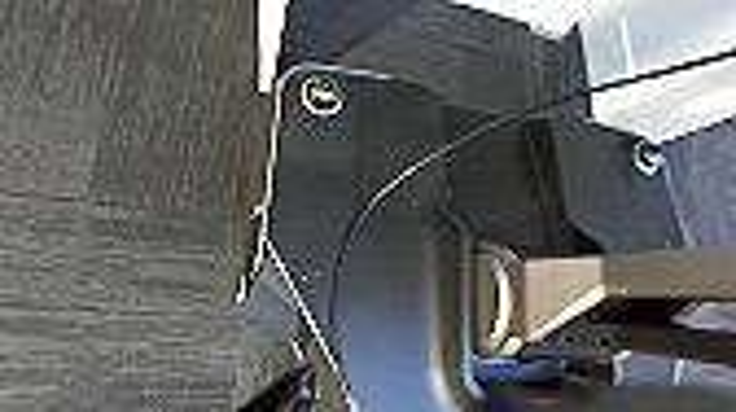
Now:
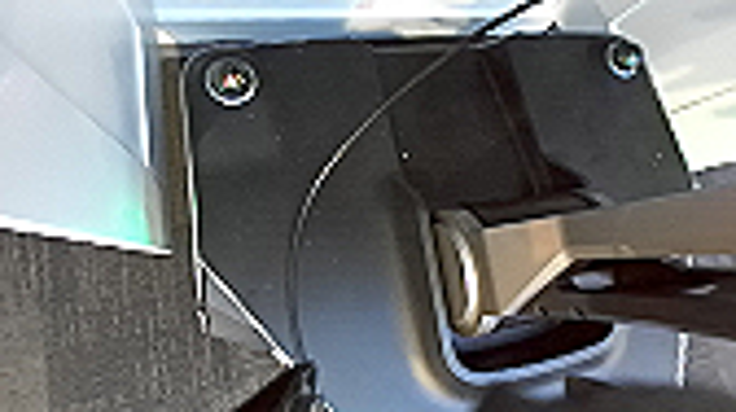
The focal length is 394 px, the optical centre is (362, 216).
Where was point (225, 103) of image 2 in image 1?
[313, 112]
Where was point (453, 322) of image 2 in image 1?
[475, 343]
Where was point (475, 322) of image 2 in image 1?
[499, 343]
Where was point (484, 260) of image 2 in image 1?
[520, 288]
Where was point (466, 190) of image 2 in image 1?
[498, 235]
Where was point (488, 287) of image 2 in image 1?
[520, 312]
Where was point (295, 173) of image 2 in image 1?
[359, 184]
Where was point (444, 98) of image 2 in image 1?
[490, 154]
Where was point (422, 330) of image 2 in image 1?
[445, 345]
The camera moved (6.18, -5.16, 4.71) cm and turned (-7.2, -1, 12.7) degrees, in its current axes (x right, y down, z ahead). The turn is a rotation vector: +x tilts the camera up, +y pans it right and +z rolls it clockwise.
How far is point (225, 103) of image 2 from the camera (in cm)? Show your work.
Match in image 1: (313, 112)
Lens distortion: small
Corrected for the turn = (313, 112) rotated by (7.2, 1, -12.7) degrees = (290, 71)
Shift in x = 290 - 225 = 65 px
Pixels from centre = 290 - 362 = -72 px
Depth = (focal length * move right - pixels from centre * move ahead) / shift = (394 * 6.18 - (-72) * 4.71) / 65 = (2434.92 - (-339.12)) / 65 = 2774.04 / 65 = 42.7 cm
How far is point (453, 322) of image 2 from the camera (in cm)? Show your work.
Match in image 1: (475, 343)
Lens distortion: small
Corrected for the turn = (475, 343) rotated by (7.2, 1, -12.7) degrees = (498, 263)
Shift in y = 263 - 322 = -59 px
Pixels from centre = 263 - 216 = 47 px
Depth = (focal length * move down - pixels from centre * move ahead) / shift = (394 * (-5.16) - 47 * 4.71) / (-59) = (-2033.04 - 221.37) / (-59) = -2254.41 / (-59) = 38.2 cm
